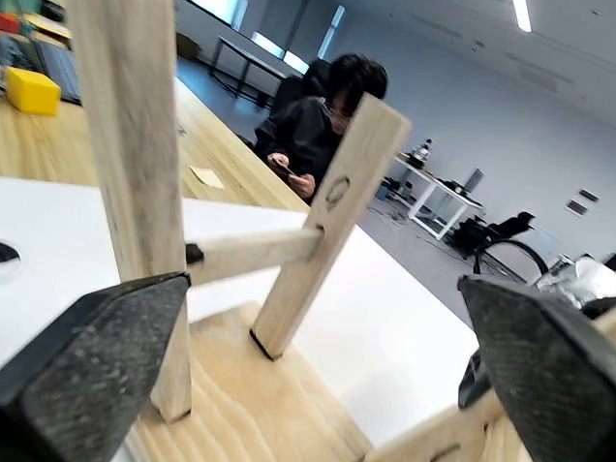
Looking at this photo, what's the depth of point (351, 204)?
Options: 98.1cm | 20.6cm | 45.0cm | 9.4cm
20.6cm
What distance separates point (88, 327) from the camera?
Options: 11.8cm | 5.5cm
5.5cm
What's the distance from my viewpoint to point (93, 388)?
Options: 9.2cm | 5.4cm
5.4cm
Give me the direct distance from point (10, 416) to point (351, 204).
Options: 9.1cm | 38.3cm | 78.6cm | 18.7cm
18.7cm
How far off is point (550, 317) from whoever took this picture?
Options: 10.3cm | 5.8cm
5.8cm
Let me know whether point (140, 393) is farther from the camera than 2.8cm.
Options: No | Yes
Yes
